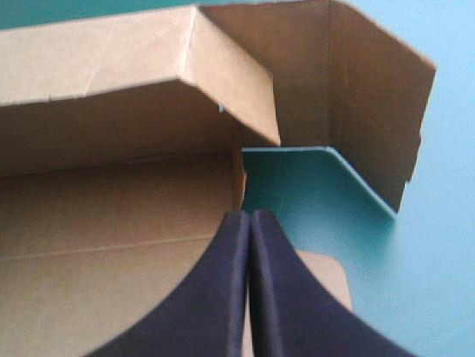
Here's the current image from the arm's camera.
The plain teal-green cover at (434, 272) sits 362 mm from the camera.
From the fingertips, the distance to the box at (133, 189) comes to 340 mm.
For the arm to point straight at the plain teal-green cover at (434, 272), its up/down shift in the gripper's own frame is 167 mm down.
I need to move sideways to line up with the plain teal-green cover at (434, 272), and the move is 157 mm to the right.
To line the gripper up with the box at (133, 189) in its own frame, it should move 117 mm to the left and 142 mm down.
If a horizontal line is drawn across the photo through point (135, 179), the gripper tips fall below it.
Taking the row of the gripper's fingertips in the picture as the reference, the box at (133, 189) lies above it.
